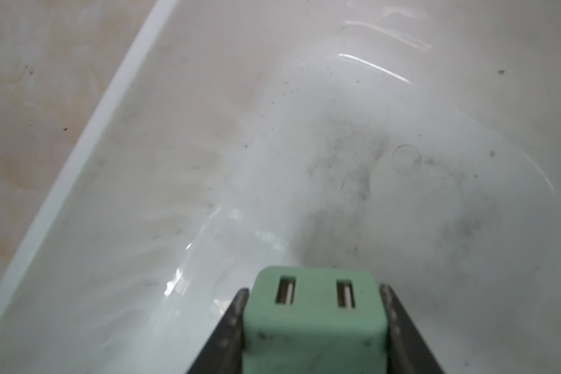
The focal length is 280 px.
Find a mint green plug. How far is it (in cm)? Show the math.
Position in the image: (314, 358)
Endpoints: (244, 337), (386, 337)
Size in the image = 386 - 244 = 142 px
Physical size ≈ 3.3 cm
Depth = focal length · physical size / size in the image = 280 · 3.3 / 142 = 6.5 cm
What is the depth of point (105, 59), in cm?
15.4
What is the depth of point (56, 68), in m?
0.159
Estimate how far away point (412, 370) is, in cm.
5.4
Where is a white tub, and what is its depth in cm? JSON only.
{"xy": [408, 96], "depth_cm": 12.3}
